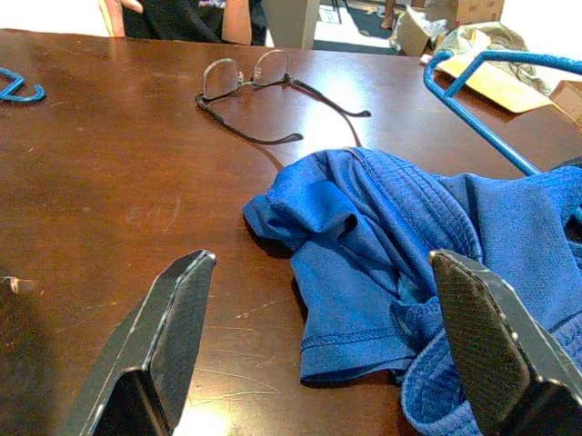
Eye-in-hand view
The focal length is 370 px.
Which is further off, the spot at pixel <135, 361> or the spot at pixel <343, 86>?
the spot at pixel <343, 86>

How far does the spot at pixel <90, 275> lie from the point of view of this shot?
about 24.3 centimetres

In the actual world, the spot at pixel <435, 193> is how far from the spot at pixel <242, 214>?
about 14.6 centimetres

